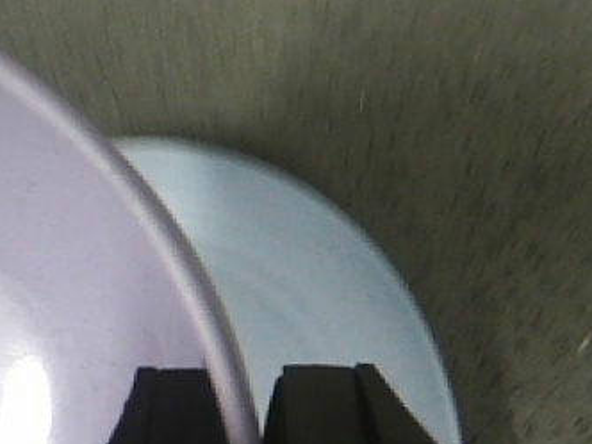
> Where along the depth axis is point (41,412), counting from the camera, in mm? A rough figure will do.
153
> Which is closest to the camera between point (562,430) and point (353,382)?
point (353,382)
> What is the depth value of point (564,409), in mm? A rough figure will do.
268
